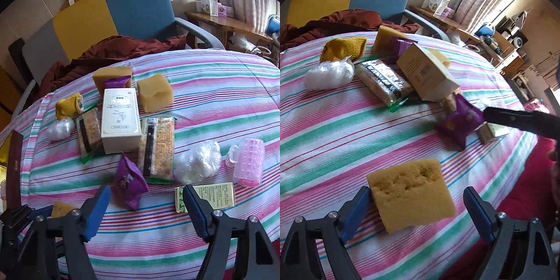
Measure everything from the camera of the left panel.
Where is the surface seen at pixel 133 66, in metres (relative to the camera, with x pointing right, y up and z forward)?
(-0.021, 0.207, 0.330)

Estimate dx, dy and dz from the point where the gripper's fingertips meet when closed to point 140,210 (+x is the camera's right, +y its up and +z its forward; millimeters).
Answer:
(-7, -51, 41)

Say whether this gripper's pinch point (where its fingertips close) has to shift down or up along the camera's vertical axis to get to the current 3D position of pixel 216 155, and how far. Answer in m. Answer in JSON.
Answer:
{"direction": "up", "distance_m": 0.028}

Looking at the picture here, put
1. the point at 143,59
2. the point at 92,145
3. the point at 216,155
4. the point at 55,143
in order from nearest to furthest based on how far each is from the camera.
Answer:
the point at 216,155 < the point at 92,145 < the point at 55,143 < the point at 143,59

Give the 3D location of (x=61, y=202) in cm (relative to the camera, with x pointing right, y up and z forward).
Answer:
(-13.1, -9.8, 17.0)

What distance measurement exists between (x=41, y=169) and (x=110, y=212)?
0.208 meters

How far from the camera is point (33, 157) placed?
27.5 centimetres

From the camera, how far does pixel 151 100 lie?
8.57 inches

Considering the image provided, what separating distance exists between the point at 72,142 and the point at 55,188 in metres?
0.104

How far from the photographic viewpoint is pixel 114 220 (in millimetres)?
166

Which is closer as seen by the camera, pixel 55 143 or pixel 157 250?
pixel 157 250

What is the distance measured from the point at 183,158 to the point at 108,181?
0.389 ft

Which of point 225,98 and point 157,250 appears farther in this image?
point 225,98

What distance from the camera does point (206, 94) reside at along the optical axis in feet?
0.767

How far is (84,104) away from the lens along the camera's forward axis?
302 mm

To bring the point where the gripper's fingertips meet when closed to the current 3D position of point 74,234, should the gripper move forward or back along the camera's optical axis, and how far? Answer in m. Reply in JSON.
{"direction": "back", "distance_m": 0.073}

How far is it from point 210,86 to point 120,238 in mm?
329

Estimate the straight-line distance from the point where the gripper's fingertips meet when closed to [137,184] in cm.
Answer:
2.2

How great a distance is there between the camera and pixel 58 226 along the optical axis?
0.059 meters

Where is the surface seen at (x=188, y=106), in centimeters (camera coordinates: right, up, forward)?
(8.9, 6.4, 23.0)

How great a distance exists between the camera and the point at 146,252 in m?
0.134

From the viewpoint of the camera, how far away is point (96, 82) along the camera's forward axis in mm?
258

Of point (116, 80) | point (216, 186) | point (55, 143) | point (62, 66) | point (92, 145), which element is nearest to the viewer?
point (216, 186)

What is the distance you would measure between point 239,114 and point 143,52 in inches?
13.69

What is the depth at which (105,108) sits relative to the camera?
0.610 ft

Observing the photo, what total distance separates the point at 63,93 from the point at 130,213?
406 millimetres

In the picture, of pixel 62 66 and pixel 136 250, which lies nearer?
pixel 136 250
